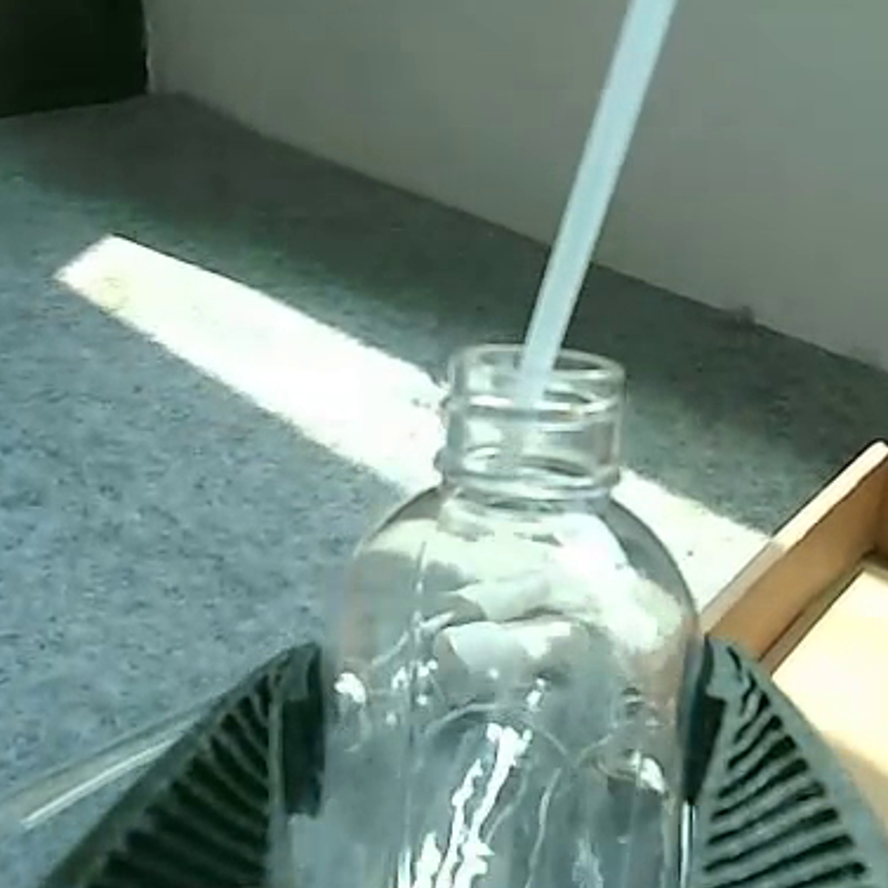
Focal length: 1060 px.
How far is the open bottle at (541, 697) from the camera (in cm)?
11.8
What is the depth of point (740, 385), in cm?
45.3
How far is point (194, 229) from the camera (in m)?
0.534
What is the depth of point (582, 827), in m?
0.115
